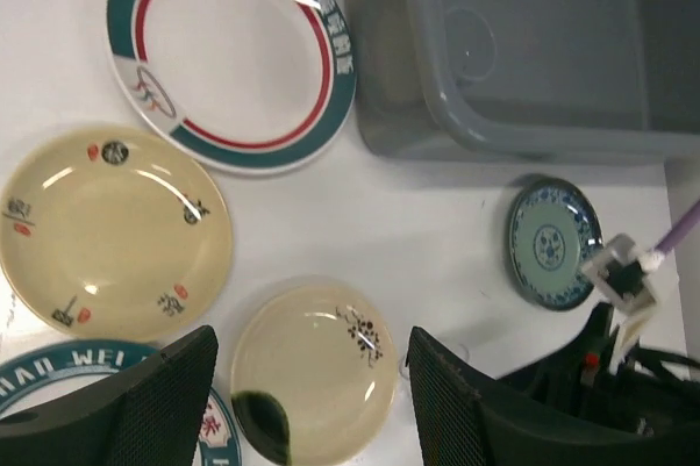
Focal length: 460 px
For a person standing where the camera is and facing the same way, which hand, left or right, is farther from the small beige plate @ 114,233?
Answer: right
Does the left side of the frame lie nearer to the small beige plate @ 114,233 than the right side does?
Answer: yes
